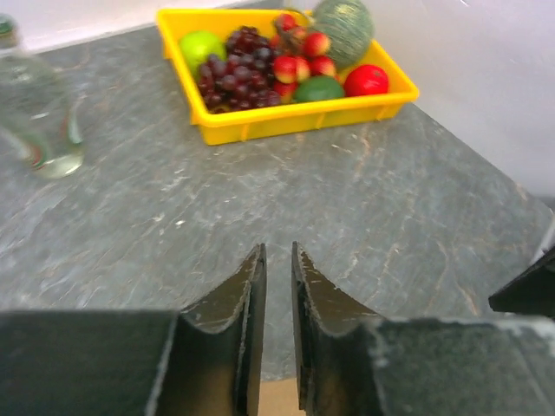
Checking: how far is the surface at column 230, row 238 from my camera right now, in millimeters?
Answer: The surface at column 230, row 238 is at a depth of 399 mm.
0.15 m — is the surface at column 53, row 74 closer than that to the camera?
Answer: nope
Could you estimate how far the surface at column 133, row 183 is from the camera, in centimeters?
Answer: Seen from the camera, the surface at column 133, row 183 lies at a depth of 40.8 cm.
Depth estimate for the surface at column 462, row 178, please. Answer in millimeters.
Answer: From where the picture was taken, the surface at column 462, row 178 is about 562 mm away.
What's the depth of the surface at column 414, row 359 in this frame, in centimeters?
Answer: The surface at column 414, row 359 is at a depth of 3.1 cm.
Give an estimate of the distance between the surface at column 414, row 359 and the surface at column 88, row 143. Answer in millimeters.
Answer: Taking depth into account, the surface at column 414, row 359 and the surface at column 88, row 143 are 478 mm apart.
